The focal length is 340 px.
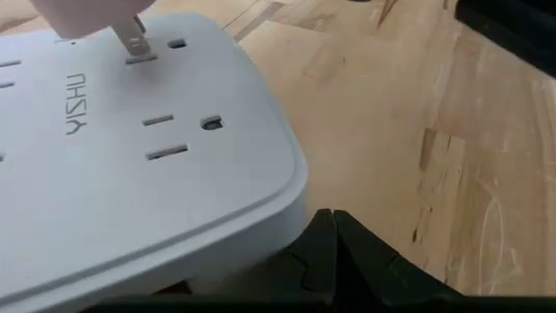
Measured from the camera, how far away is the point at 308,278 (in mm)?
63

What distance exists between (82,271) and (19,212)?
0.97 inches

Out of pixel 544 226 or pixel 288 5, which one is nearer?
pixel 544 226

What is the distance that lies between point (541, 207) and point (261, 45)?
0.529ft

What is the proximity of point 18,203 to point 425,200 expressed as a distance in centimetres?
12.0

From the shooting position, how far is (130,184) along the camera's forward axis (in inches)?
3.35

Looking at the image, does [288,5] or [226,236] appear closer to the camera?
[226,236]

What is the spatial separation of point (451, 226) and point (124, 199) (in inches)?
3.97

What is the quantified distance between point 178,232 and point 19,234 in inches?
1.37

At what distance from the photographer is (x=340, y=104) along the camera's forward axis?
0.526ft

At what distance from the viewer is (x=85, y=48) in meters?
0.127

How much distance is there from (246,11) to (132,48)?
0.443 feet

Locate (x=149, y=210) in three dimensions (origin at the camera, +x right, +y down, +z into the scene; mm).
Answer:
(-30, 13, 80)

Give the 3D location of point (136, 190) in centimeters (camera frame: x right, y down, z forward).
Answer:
(-3.4, 0.8, 8.4)

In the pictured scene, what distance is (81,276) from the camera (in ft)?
0.231

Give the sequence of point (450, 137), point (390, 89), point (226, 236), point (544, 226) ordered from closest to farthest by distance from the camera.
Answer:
point (226, 236) → point (544, 226) → point (450, 137) → point (390, 89)

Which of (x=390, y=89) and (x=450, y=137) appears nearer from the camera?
(x=450, y=137)

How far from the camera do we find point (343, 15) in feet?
0.769

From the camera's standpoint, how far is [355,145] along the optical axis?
140mm

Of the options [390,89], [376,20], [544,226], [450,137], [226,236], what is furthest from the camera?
[376,20]

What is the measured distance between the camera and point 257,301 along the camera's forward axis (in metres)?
0.034

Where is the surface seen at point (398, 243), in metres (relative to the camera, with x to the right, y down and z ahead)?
(0.039, 0.028, 0.106)

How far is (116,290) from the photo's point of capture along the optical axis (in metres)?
0.070
